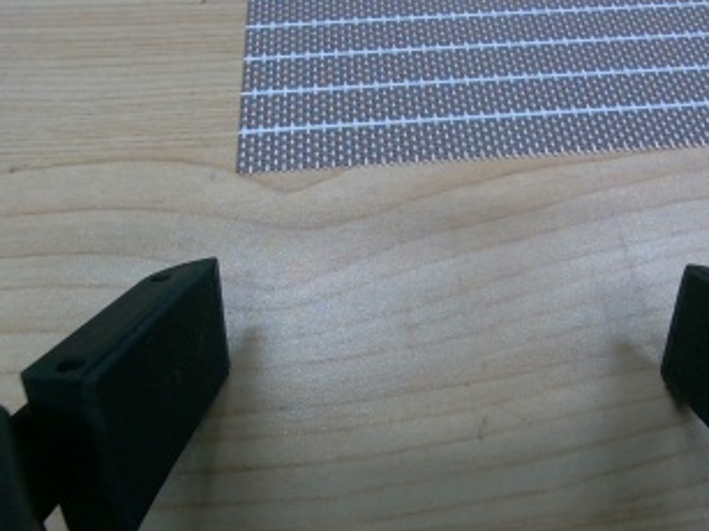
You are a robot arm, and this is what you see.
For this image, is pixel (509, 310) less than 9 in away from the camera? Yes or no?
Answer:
yes
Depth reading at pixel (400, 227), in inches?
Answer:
4.6 in
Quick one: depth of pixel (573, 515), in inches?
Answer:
3.5 in
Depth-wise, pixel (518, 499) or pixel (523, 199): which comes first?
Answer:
pixel (518, 499)
